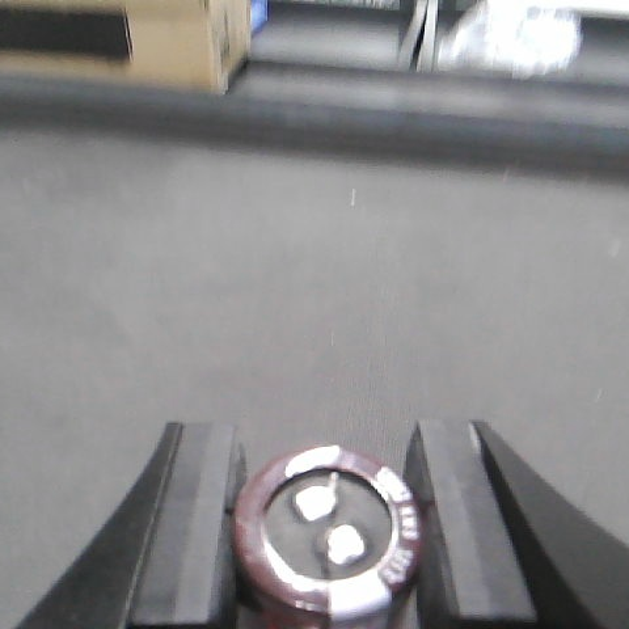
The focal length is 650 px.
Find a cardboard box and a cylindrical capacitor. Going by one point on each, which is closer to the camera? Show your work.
Cardboard box: at (151, 42), depth ≈ 85.6 cm
Cylindrical capacitor: at (326, 518), depth ≈ 9.5 cm
Compare the depths: 9.5 < 85.6
Closer: cylindrical capacitor
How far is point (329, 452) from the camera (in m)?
0.105
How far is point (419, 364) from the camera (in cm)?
57.3
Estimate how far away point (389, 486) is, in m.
0.099
